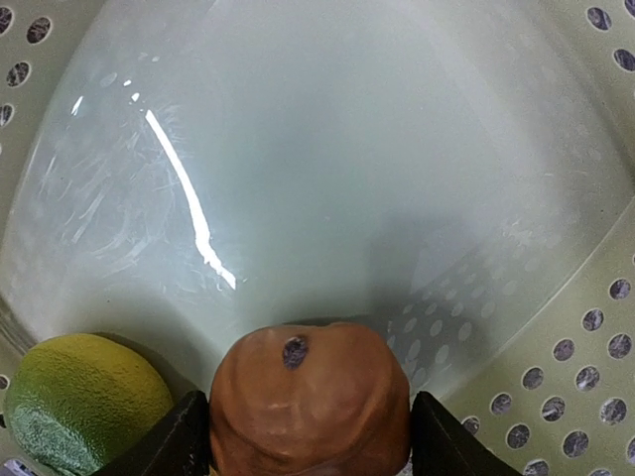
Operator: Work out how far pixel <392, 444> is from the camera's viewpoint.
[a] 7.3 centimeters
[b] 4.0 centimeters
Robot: a
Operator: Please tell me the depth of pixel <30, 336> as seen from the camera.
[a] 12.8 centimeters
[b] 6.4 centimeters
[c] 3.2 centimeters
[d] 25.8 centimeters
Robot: a
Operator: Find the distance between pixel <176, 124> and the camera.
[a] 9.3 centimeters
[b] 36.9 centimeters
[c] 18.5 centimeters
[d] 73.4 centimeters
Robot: a
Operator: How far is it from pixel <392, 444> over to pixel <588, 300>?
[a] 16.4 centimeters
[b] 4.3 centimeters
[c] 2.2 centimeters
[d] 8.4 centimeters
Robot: d
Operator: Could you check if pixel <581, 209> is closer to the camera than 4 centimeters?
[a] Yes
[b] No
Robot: b
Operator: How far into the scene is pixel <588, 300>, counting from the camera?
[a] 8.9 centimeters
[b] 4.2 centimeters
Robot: a
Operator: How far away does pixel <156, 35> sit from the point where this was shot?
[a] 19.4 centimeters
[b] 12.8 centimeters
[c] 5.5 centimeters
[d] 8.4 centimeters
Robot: d
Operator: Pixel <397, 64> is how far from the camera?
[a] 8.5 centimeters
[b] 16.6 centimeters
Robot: a
